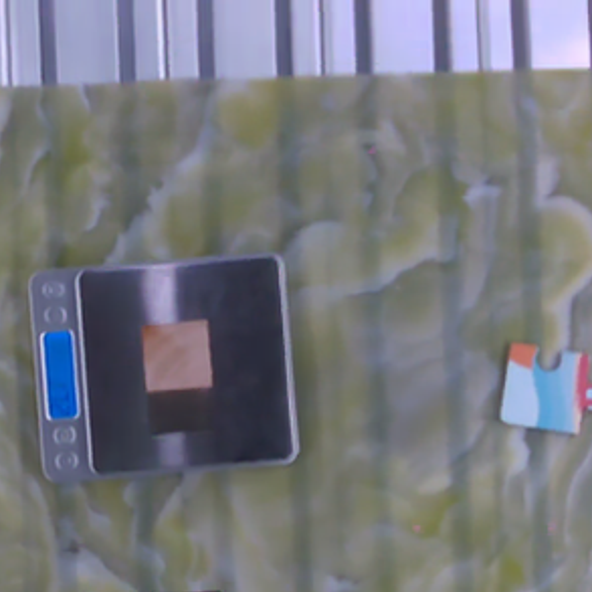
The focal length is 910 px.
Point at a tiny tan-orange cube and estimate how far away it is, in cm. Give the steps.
Location: (178, 350)
Edges: (175, 323), (179, 388)
Span in pixels = sqrt((179 - 175)**2 + (388 - 323)**2) = 65 px
Physical span ~ 3.0 cm
Depth = focal length * physical span / span in pixels = 910 * 3.0 / 65 = 42.0 cm
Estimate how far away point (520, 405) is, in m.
0.47
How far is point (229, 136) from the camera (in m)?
0.47
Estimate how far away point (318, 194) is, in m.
0.47
